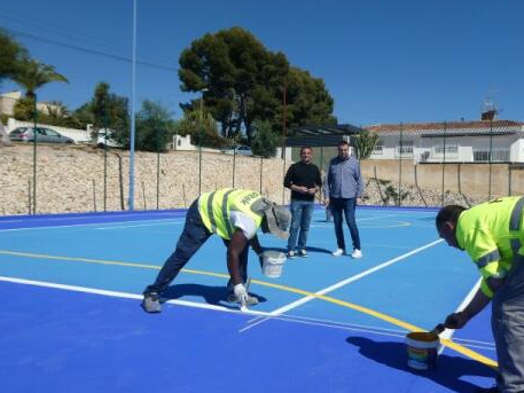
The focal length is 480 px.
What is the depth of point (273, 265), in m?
4.352
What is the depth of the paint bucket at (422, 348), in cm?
331.4
